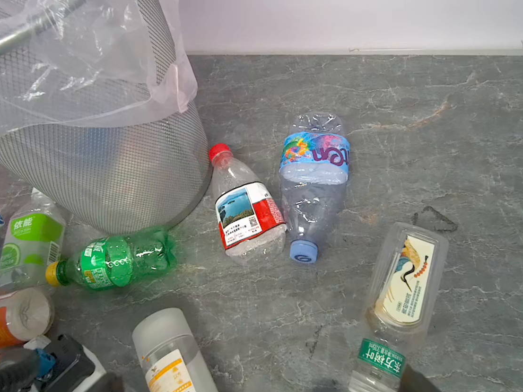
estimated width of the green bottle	5.6 cm
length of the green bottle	16.3 cm
